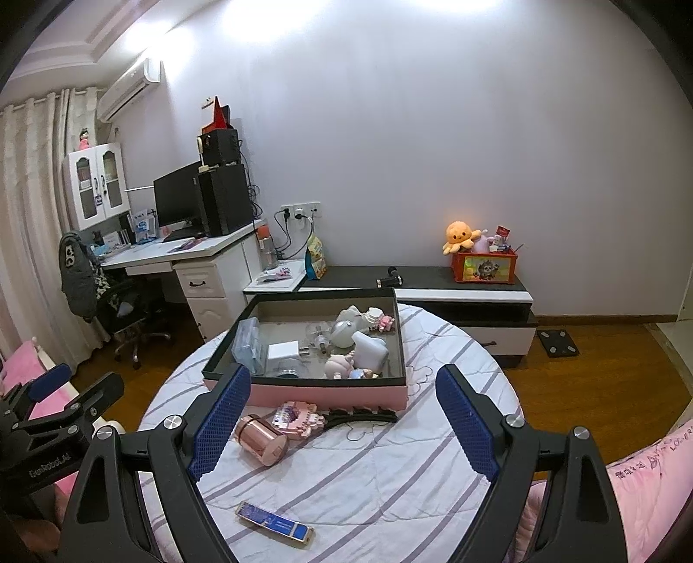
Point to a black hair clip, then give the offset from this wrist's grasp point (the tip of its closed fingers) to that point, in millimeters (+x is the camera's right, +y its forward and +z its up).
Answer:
(361, 414), offset (24, 178, -109)

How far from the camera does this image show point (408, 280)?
51.43 inches

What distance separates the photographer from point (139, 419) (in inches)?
42.01

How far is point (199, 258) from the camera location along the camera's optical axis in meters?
1.148

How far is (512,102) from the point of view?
899 millimetres

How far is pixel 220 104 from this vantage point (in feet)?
4.027

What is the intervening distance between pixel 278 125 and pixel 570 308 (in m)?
2.170

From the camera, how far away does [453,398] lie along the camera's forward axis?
0.092 m

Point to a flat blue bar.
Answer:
[273, 527]

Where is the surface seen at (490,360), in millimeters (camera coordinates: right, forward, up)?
(232, 363, -99)

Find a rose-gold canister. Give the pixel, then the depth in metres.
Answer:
(260,439), 0.250 metres

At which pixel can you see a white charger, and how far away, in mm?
[284, 350], 409 mm

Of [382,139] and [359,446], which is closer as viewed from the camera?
[359,446]

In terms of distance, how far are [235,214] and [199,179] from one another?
0.954ft

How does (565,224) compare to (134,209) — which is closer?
(565,224)

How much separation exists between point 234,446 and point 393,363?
25.5 cm

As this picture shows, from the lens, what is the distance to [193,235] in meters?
1.419

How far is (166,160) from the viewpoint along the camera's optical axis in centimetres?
148.9

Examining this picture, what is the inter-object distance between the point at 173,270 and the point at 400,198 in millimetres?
1259

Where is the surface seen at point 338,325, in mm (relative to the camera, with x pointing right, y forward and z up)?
(-4, 418, -44)

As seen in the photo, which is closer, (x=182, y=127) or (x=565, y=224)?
(x=565, y=224)
